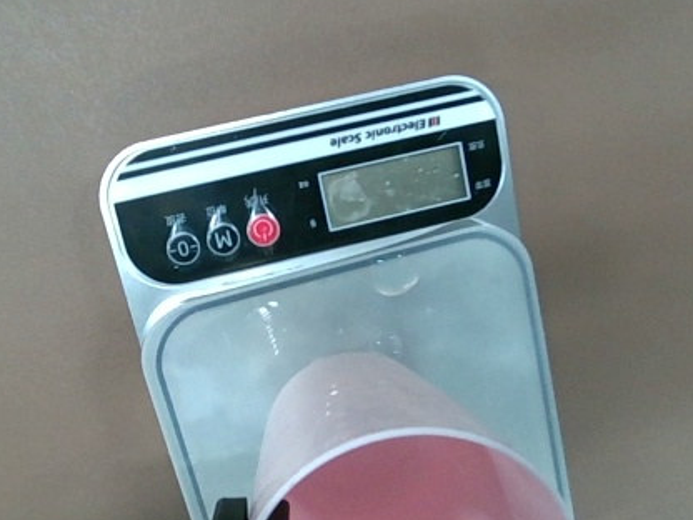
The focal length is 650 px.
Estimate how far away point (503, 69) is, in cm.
25.1
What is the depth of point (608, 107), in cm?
26.0
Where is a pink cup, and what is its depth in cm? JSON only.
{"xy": [407, 497], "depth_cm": 22.2}
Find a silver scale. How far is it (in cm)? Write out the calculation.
Position in the image: (295, 237)
Opposite edges: (143, 361), (535, 286)
Size in pixels = √((535 - 143)² + (361 - 286)²) = 399 px
Physical size ≈ 13.8 cm
Depth = focal length · physical size / size in pixels = 650 · 13.8 / 399 = 22.5 cm
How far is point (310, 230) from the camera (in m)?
0.206
